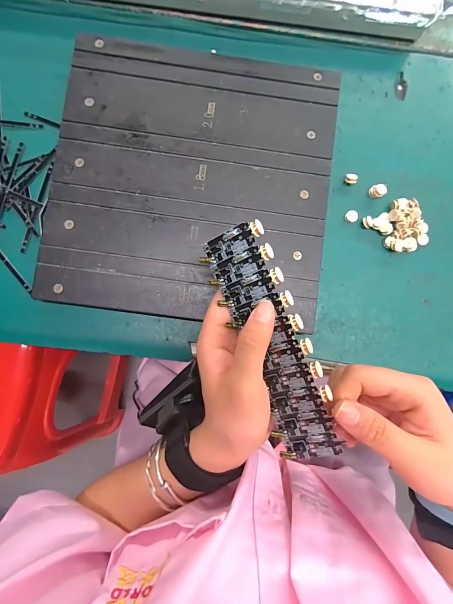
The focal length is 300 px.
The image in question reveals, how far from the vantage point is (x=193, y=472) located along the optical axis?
0.208 metres

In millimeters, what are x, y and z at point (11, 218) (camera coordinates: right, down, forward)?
(-182, -70, 253)

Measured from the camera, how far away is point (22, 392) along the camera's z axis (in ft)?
1.598

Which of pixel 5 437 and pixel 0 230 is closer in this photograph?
pixel 0 230

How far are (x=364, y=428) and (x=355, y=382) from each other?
0.092 ft

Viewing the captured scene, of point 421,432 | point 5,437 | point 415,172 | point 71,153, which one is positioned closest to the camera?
point 421,432

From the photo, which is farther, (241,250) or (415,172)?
(415,172)

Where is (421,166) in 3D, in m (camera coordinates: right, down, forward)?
(0.177, -0.123, 0.271)

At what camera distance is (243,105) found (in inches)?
9.96

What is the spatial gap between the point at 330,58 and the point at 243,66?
0.085m

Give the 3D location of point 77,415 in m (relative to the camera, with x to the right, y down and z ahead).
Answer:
(-0.457, 0.350, 0.913)

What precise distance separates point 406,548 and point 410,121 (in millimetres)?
341

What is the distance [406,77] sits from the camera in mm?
275

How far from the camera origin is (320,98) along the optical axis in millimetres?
256

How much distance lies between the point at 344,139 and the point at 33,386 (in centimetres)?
57.6

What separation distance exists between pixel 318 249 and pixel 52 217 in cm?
21.9

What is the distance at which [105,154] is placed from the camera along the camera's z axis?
0.247 m

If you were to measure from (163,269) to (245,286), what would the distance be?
0.082 meters

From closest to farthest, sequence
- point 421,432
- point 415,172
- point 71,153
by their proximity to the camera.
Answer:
point 421,432 < point 71,153 < point 415,172

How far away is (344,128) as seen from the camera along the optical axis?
10.70 inches

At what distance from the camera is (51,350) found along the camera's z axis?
54.0 cm

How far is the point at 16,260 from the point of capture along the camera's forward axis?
0.252m

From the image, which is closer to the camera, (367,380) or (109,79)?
(367,380)
